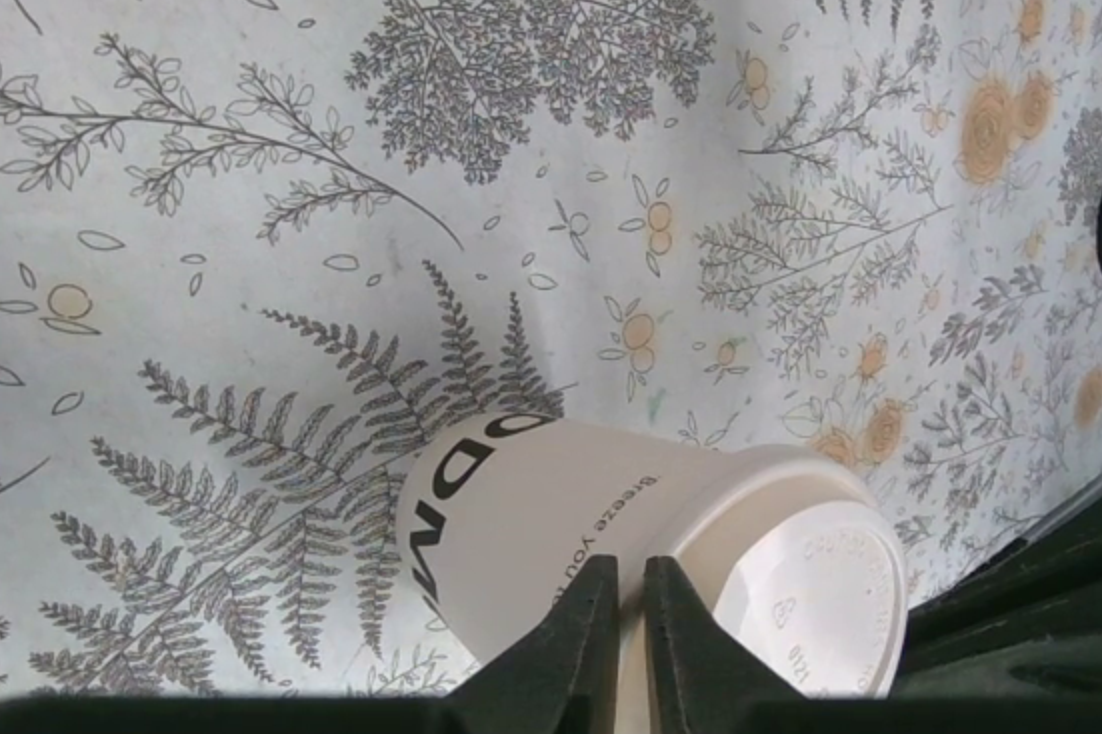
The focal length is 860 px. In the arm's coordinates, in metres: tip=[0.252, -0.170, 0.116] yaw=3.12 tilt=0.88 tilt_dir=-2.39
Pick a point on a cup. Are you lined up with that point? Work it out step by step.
Cup: at (539, 493)
Where the gripper would land, going straight down: (369, 428)
Offset right in the image ≈ 0.013 m
Offset up in the image ≈ -0.005 m
Image right, in the arm's axes = (cos(yaw), sin(yaw)) = (cos(3.12), sin(3.12)) = (-1.000, 0.022)
Image up, in the arm's axes = (-sin(yaw), cos(yaw)) = (-0.022, -1.000)
Move = offset right × image right + offset up × image up = 0.013 × (-1.000, 0.022) + (-0.005) × (-0.022, -1.000) = (-0.013, 0.005) m
New position = tip + move = (0.252, -0.170) + (-0.013, 0.005) = (0.239, -0.165) m
Length of the move = √((-0.013)² + 0.005²) = 0.014 m
Lined up (within 0.02 m)? 0.014 < 0.02, so yes
